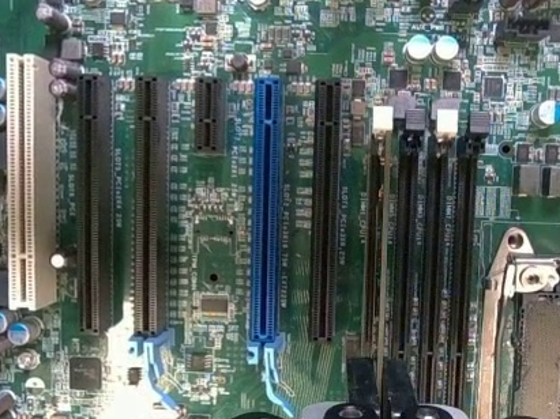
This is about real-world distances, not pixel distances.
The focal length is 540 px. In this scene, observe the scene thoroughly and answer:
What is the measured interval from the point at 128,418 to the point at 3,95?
122 millimetres

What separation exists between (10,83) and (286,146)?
3.60 inches

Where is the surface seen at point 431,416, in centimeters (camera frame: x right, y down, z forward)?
(3.2, 4.4, 10.9)

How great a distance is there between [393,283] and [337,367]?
0.04 meters

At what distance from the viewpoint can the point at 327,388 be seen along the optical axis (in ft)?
0.63

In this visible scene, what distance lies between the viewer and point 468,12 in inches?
7.09

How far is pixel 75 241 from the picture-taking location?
0.20m

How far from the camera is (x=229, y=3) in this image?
18.9 cm

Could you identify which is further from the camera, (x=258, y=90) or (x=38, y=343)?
(x=38, y=343)

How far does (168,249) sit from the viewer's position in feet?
0.64

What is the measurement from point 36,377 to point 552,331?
0.19 m

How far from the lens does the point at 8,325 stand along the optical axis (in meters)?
0.20

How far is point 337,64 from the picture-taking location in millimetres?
186

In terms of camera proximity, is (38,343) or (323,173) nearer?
(323,173)

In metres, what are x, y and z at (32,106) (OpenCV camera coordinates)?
(-0.080, -0.033, 0.183)

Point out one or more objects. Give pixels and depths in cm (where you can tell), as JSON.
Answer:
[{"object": "ram", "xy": [374, 263]}, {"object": "bright-blue socket", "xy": [266, 207], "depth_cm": 18.4}]

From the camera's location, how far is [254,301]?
0.606 feet
